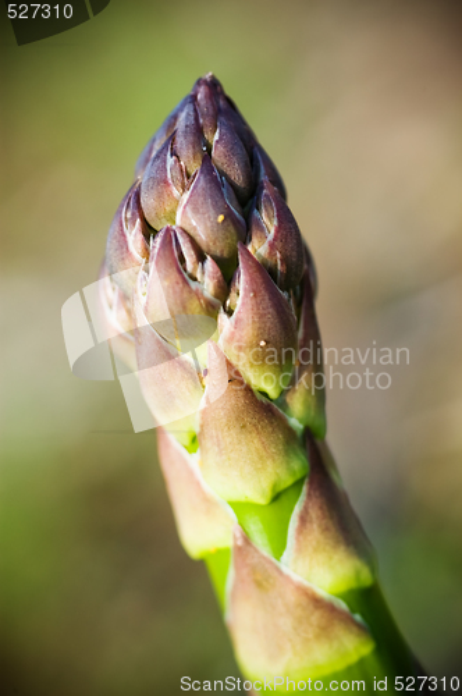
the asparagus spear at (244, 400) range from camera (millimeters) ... 40
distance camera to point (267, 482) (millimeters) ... 41
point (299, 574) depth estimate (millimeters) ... 42
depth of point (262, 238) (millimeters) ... 41
